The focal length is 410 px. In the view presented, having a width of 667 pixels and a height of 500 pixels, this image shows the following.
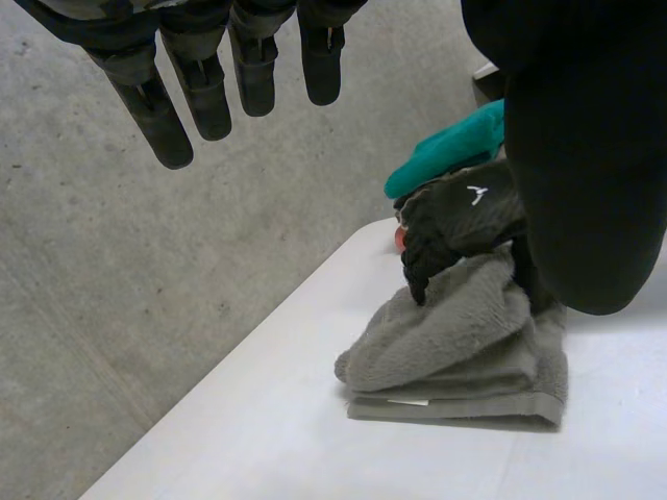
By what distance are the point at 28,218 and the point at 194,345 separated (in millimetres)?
314

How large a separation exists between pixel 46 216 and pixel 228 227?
11.58 inches

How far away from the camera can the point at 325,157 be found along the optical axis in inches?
39.29

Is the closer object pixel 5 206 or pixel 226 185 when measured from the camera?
pixel 5 206

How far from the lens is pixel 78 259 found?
603mm

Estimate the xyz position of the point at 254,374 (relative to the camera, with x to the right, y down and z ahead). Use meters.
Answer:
(-0.121, 0.184, 0.622)

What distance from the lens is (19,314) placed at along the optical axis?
54.7cm

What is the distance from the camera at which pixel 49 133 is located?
1.960 ft

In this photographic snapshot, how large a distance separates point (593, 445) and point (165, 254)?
0.638 metres

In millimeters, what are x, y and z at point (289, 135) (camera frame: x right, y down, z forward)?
(-103, -266, 925)

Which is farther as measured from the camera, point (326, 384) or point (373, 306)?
point (373, 306)

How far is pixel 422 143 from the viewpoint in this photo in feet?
2.316

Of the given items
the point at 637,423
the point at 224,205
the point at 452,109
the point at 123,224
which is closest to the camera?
the point at 637,423

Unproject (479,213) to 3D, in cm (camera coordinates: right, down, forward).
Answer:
(12.0, -3.3, 33.6)

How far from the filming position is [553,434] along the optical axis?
0.302 m

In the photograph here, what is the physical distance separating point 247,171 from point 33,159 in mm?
360

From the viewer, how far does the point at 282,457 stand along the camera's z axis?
0.424 metres

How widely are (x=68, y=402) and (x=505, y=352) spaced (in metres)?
0.582

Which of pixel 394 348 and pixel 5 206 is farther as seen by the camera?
pixel 5 206

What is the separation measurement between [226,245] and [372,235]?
0.330 meters

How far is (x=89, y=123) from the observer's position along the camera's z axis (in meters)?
0.637

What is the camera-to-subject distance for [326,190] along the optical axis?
3.239 ft

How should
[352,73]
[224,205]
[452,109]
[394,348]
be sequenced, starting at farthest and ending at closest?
[452,109]
[352,73]
[224,205]
[394,348]
